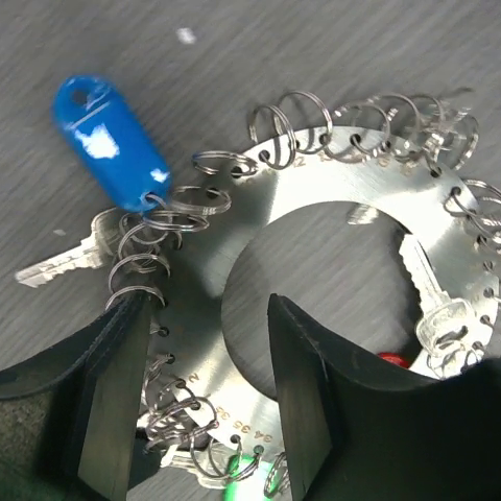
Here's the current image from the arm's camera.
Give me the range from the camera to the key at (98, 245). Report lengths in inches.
around 5.9 inches

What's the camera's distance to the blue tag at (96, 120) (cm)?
around 12.8 centimeters

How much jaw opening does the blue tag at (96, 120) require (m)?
around 0.022 meters

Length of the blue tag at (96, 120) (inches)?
around 2.0 inches

